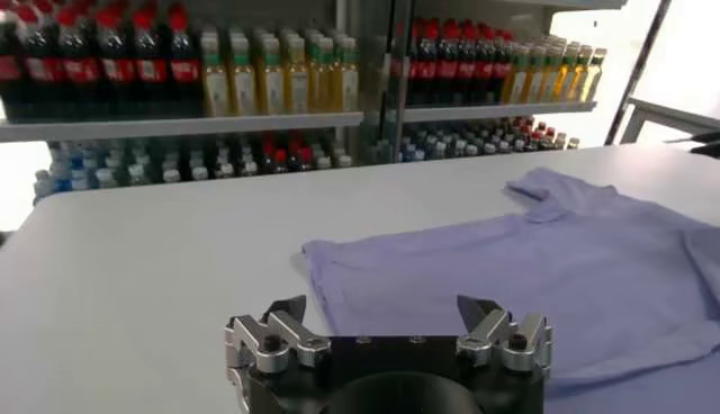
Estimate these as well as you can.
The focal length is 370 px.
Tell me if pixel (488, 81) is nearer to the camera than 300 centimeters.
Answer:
yes
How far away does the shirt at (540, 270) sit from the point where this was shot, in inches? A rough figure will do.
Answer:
16 inches
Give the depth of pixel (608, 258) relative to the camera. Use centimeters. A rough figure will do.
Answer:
43 centimeters
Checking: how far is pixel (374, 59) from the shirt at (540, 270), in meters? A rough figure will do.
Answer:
0.79 meters
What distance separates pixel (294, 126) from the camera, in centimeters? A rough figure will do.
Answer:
104 centimeters
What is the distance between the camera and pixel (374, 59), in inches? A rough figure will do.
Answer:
40 inches
